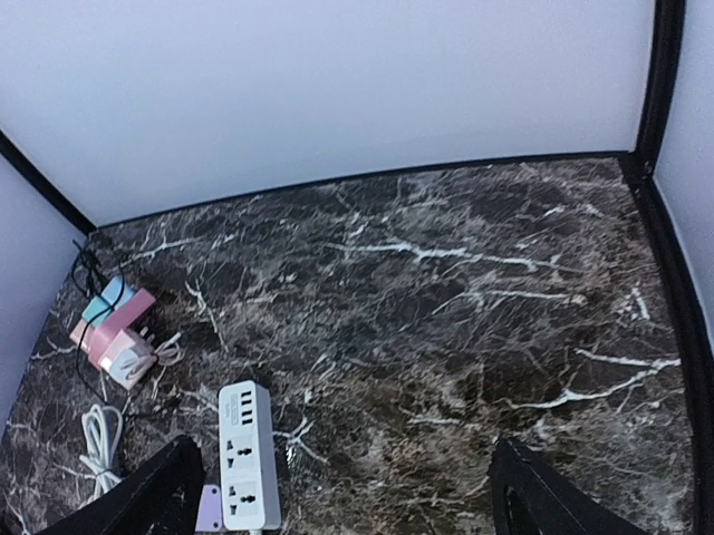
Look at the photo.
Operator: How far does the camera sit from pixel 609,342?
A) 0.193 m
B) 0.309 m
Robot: B) 0.309 m
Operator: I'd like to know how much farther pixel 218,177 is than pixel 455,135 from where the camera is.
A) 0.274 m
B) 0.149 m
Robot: B) 0.149 m
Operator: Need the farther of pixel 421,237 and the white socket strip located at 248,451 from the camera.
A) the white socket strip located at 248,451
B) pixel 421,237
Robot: B) pixel 421,237
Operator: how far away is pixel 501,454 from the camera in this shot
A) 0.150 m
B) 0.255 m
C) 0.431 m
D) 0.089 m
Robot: D) 0.089 m
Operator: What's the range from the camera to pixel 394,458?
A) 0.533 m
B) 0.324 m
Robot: B) 0.324 m
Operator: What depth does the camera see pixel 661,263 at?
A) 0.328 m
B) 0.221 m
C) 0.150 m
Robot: A) 0.328 m
